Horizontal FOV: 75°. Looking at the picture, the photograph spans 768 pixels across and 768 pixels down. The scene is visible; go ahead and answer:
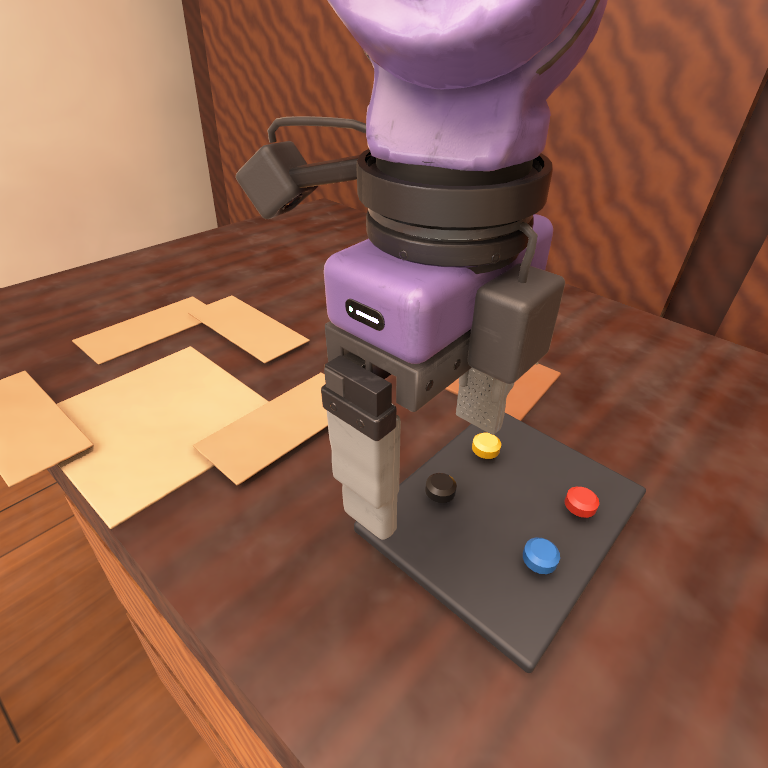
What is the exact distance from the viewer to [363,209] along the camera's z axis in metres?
0.97

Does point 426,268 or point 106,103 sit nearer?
point 426,268

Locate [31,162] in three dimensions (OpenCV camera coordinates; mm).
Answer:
(-863, -542, 1229)

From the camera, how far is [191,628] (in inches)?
11.57

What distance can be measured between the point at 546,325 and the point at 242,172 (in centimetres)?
14.6

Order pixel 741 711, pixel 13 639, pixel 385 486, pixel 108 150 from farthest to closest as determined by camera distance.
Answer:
pixel 108 150
pixel 13 639
pixel 741 711
pixel 385 486

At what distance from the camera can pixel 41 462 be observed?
37.8 cm

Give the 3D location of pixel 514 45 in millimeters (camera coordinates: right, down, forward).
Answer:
(34, -88, 130)

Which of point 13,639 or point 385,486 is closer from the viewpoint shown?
point 385,486

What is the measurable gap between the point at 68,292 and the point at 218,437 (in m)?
0.35

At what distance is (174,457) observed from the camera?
1.299 ft

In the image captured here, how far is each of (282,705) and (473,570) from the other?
0.13 metres

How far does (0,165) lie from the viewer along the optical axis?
118.7 cm

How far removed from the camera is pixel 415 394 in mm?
184

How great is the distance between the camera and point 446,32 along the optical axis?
0.12 metres

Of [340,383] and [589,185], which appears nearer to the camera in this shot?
[340,383]

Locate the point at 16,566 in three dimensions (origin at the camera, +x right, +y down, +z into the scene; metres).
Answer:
(-0.833, 0.414, 1.138)

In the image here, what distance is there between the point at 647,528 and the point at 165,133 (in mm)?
1576

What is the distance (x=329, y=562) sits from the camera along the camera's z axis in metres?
0.33

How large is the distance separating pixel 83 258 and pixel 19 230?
0.17m

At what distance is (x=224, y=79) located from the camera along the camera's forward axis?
107.5 centimetres

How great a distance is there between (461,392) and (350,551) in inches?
5.26

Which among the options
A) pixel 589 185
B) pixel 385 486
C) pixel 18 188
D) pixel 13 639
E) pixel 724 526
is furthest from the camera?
pixel 18 188
